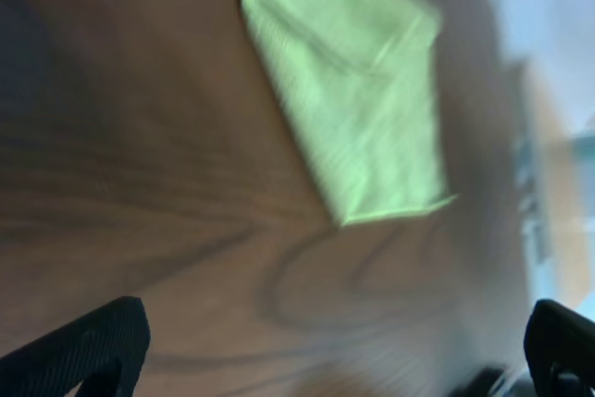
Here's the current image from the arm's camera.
**Aligning with the green cloth located at (345, 30). Lateral correction? Vertical correction? Measure in inches.**
right: 0.4in; up: 1.4in

**How far in front of the end effector tip, along its axis, is the green cloth located at (345, 30)? Measure in inches.**
11.9in

